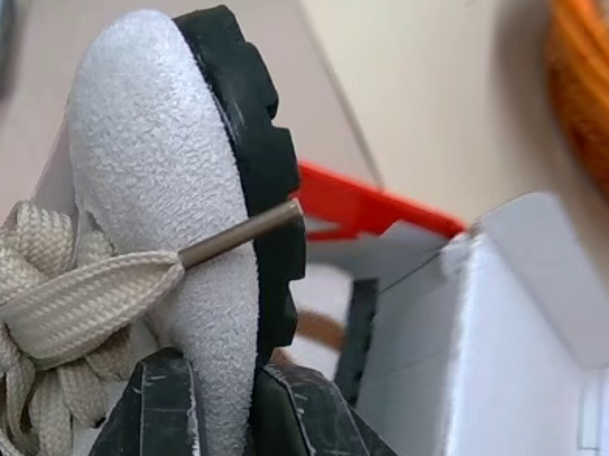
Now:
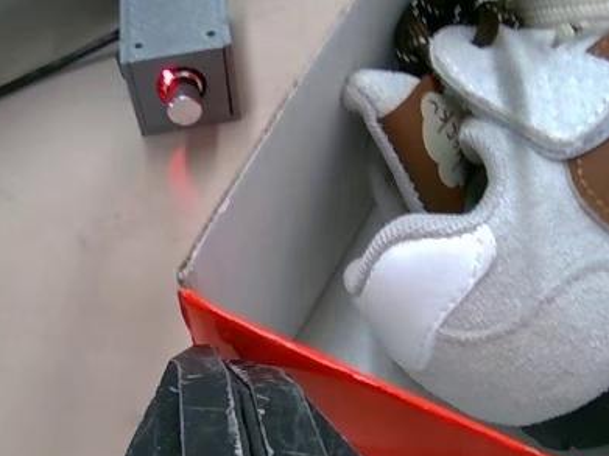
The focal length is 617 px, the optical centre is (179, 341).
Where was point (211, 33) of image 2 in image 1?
out of view
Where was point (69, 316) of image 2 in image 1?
out of view
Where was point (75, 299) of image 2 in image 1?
out of view
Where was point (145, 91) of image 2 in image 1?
out of view
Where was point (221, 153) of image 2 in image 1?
out of view
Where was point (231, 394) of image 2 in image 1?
on the gripper
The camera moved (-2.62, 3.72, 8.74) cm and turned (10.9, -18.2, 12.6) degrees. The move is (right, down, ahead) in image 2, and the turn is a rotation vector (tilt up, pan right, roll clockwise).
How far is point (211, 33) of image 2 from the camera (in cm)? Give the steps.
Same point in image 1: out of view, so can't triangulate
Depth: about 19.5 cm
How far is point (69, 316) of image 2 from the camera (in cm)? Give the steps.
Same point in image 1: out of view, so can't triangulate
Depth: about 20.0 cm
